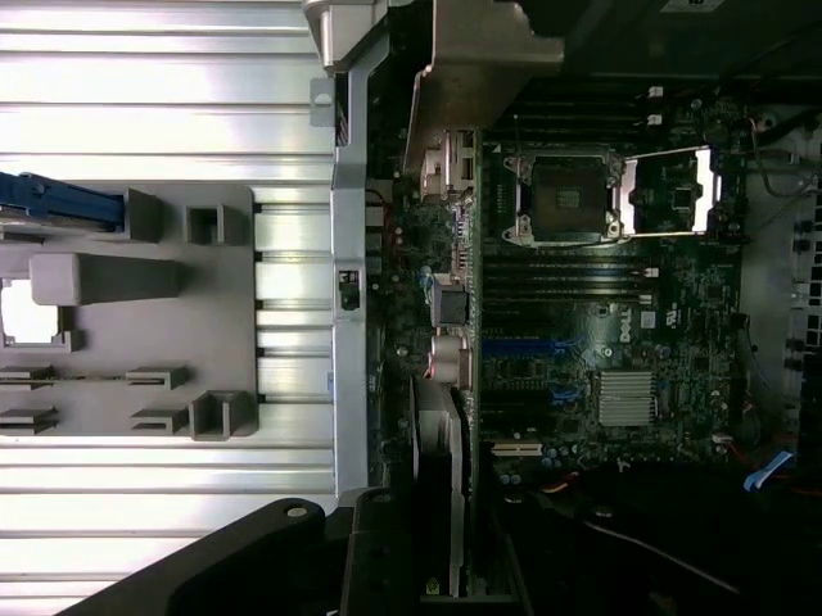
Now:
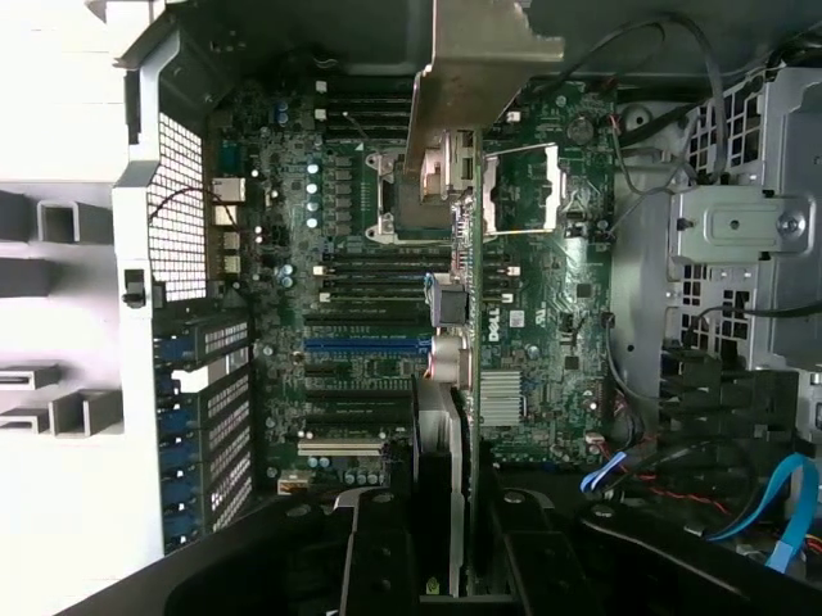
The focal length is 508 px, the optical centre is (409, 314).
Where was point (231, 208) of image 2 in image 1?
[379, 209]
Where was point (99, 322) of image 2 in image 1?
[228, 323]
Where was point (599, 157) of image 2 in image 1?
[731, 159]
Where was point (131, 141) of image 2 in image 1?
[338, 143]
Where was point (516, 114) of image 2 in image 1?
[658, 118]
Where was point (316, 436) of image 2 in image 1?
hidden
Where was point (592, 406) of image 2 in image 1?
[723, 406]
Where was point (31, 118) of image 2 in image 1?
[163, 120]
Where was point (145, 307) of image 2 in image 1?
[359, 308]
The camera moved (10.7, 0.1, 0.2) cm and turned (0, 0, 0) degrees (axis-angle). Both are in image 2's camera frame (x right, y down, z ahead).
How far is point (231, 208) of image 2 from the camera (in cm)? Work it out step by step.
Same point in image 1: (379, 209)
Lens distortion: small
Without the rotation = (379, 209) rotated by (0, 0, 0) degrees = (379, 209)
Parallax in x = 379 - 231 = 148 px
Pixels from centre = 379 - 409 = -30 px
Depth = (focal length * move right - pixels from centre * move ahead) / parallax = (508 * 10.7 - (-30) * 0.2) / 148 = (5435.6 - (-6)) / 148 = 5441.6 / 148 = 36.8 cm
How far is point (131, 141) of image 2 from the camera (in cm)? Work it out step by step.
Same point in image 1: (338, 143)
Lens distortion: small
Without the rotation = (338, 143) rotated by (0, 0, 0) degrees = (338, 143)
Parallax in x = 338 - 131 = 207 px
Pixels from centre = 338 - 409 = -71 px
Depth = (focal length * move right - pixels from centre * move ahead) / parallax = (508 * 10.7 - (-71) * 0.2) / 207 = (5435.6 - (-14.2)) / 207 = 5449.8 / 207 = 26.3 cm
